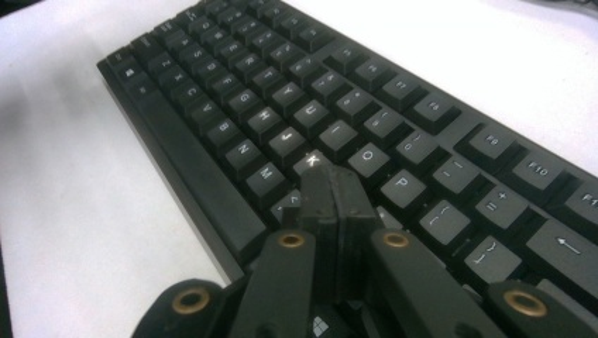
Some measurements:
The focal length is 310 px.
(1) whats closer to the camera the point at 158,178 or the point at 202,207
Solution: I'd say the point at 202,207.
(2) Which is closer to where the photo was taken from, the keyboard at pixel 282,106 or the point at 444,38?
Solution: Closer: the keyboard at pixel 282,106
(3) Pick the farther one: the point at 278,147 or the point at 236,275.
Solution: It's the point at 278,147.
